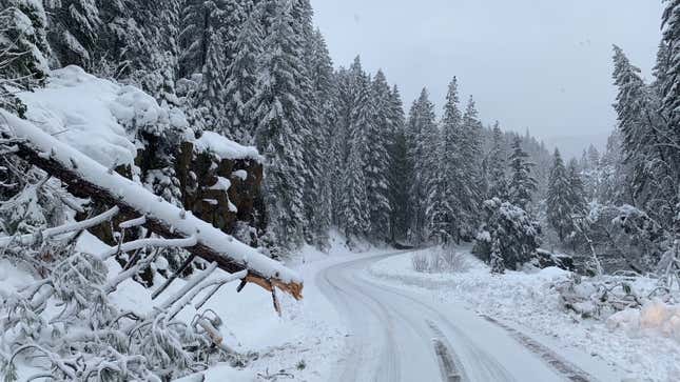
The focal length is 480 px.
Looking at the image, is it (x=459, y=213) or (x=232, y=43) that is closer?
(x=232, y=43)

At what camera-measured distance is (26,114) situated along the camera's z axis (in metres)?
7.49

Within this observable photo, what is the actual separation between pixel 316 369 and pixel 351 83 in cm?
5317

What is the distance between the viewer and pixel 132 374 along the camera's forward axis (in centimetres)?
379

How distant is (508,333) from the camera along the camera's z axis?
10.0 meters

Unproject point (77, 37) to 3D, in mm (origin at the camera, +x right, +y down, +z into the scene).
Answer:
(-8251, -4838, 15133)

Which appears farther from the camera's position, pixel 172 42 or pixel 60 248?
pixel 172 42

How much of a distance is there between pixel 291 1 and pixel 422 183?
110ft

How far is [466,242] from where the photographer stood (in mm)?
58188

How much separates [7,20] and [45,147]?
2836 mm

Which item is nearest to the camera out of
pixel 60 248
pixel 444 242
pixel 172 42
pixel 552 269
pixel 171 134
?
pixel 60 248

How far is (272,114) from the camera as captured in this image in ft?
88.3

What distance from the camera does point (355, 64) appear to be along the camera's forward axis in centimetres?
5516

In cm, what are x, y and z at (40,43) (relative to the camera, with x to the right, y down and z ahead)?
(-452, -223, 727)

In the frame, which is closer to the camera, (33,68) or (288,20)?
(33,68)

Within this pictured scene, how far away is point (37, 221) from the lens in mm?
5195

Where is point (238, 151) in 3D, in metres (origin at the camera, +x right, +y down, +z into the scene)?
(-4.07, -1.61, 19.34)

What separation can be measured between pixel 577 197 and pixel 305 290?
5089 cm

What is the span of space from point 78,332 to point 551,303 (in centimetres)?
1138

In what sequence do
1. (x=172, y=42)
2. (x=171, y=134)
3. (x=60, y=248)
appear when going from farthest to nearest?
(x=172, y=42) > (x=171, y=134) > (x=60, y=248)

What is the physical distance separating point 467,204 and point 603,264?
33263 mm

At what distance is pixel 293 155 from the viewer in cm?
2816

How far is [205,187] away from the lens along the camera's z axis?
1661 centimetres
